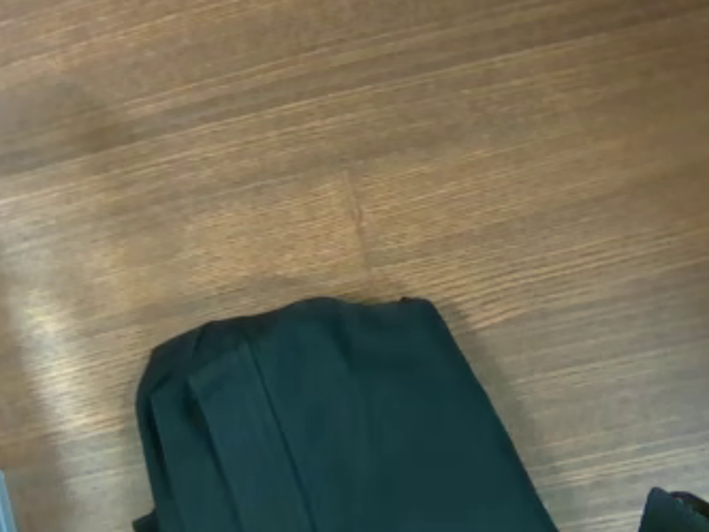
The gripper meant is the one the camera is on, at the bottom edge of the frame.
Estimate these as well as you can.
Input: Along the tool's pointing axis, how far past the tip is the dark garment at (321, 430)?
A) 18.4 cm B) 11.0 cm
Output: A) 18.4 cm
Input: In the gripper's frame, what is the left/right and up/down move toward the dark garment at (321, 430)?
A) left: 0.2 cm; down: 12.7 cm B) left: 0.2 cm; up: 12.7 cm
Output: A) left: 0.2 cm; down: 12.7 cm
